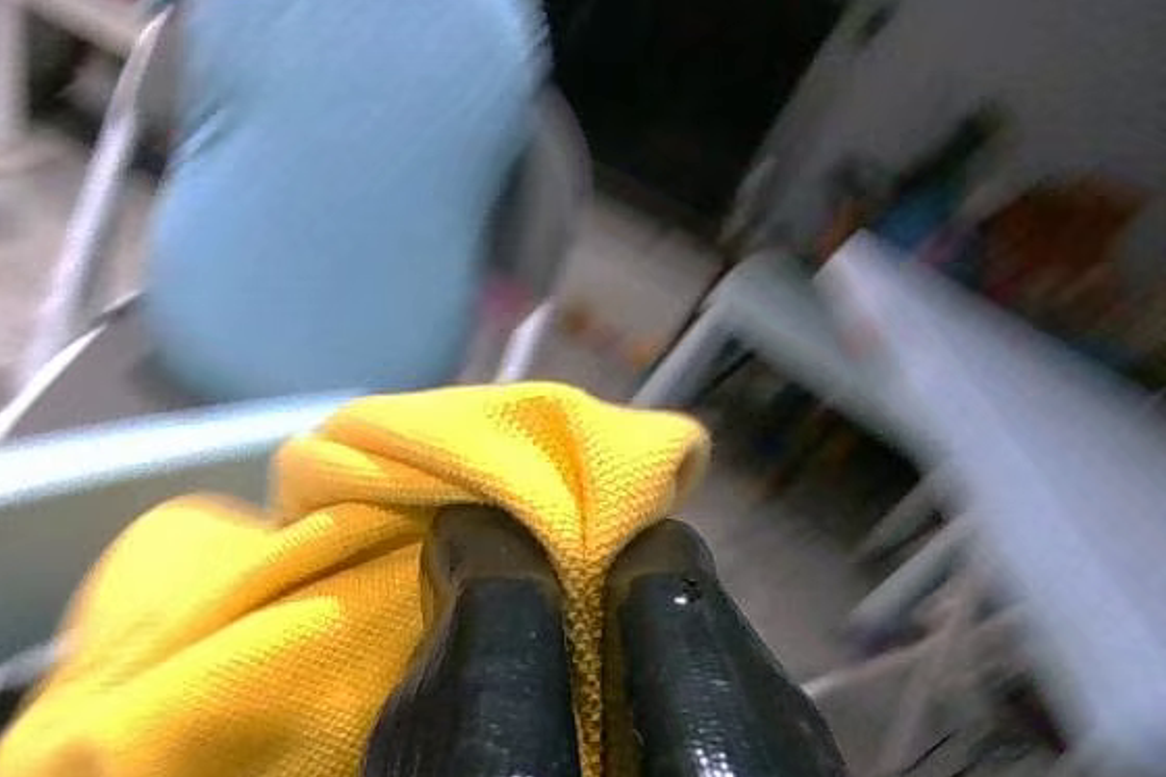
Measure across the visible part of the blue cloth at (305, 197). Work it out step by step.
Actual size ≈ 30.6 cm
Opposite edges: (161, 197), (498, 197)
Size in pixels = 498 - 161 = 337 px
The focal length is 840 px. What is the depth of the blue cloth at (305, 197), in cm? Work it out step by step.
Depth = focal length × actual size / size in pixels = 840 × 30.6 / 337 = 76.3 cm
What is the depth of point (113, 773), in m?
0.102
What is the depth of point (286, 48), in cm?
70.2
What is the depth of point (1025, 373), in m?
0.906
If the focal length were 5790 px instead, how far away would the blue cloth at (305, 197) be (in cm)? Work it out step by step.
Depth = focal length × actual size / size in pixels = 5790 × 30.6 / 337 = 525.7 cm
